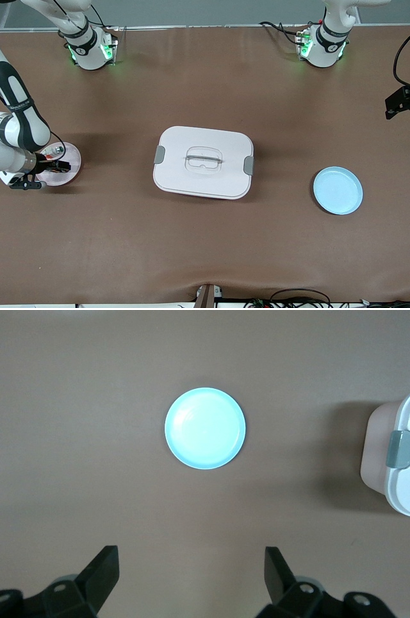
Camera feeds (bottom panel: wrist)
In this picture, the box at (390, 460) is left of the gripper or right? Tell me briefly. Going by the photo, right.
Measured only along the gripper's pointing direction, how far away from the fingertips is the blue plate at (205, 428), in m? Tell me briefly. About 0.426 m along the axis.
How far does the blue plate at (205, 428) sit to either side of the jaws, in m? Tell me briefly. About 0.006 m to the right, I think.
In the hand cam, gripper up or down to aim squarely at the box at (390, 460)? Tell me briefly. The answer is up.
